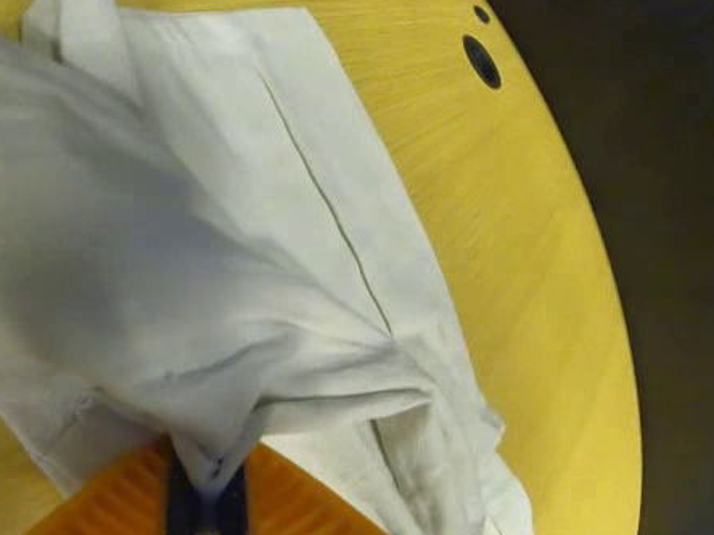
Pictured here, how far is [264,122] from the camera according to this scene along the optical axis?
17.5cm

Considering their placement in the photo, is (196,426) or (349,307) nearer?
(196,426)

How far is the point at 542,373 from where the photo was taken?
1.055 feet

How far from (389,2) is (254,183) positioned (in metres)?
0.208

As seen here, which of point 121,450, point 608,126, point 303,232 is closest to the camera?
point 121,450

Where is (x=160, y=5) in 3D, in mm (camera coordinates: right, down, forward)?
(-67, -109, 155)

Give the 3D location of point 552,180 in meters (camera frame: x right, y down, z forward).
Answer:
(0.175, -0.079, 0.423)

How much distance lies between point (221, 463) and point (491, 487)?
0.186m

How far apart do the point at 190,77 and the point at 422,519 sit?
0.669 feet

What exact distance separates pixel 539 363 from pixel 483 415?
3.86 inches

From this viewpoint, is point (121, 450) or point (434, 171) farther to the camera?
point (434, 171)

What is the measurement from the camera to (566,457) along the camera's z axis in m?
0.347

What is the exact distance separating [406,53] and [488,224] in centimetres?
12.2

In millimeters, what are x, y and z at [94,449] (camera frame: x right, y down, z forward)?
(-60, 53, 106)

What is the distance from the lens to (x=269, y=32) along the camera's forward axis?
18.9 cm

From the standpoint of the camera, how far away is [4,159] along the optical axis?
0.097 metres

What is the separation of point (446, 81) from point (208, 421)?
278 millimetres

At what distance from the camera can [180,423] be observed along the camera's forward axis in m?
0.113

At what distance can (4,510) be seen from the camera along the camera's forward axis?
0.301 ft

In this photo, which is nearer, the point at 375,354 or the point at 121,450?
the point at 121,450

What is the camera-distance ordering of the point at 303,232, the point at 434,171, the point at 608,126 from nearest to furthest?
1. the point at 303,232
2. the point at 434,171
3. the point at 608,126

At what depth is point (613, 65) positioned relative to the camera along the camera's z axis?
0.410 meters

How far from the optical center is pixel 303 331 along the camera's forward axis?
155mm
